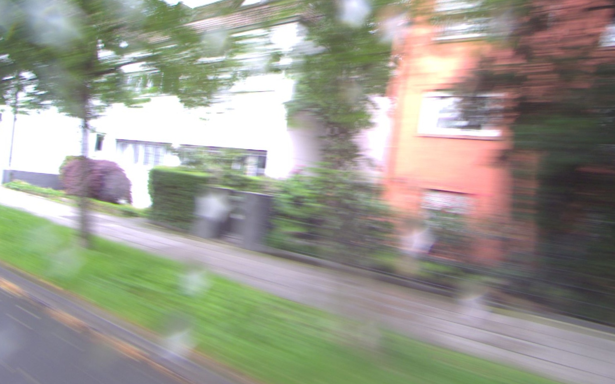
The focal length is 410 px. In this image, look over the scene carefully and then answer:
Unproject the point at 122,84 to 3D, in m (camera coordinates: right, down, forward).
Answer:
(-3.75, -2.10, 8.69)

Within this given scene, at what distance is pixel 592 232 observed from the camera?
571 centimetres

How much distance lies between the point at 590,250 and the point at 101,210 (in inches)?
590

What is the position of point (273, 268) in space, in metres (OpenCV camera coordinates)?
(-0.67, 1.48, 8.18)

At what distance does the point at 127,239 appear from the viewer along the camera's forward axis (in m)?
10.1

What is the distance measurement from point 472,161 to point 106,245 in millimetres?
9456

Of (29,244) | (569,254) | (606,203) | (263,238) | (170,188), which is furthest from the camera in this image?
(170,188)

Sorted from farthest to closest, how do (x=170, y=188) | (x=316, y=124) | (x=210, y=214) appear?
(x=316, y=124)
(x=170, y=188)
(x=210, y=214)

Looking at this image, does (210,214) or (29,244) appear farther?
(210,214)

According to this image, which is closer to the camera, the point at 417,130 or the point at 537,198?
the point at 537,198

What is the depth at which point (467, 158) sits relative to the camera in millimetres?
11621

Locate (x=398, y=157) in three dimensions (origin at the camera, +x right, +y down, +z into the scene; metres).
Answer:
(2.92, -1.06, 12.86)

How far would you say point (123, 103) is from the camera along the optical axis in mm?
8688

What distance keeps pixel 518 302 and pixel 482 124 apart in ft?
11.3

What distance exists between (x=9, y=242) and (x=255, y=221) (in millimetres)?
4548

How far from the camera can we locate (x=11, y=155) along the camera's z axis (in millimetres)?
22734

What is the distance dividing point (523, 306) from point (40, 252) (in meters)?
8.05

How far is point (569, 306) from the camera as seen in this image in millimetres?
7102

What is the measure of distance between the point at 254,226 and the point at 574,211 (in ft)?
21.6

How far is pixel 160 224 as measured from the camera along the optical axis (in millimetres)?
12597

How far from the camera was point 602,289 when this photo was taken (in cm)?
599

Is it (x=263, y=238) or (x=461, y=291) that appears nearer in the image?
(x=461, y=291)

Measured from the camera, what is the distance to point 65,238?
8.26 metres
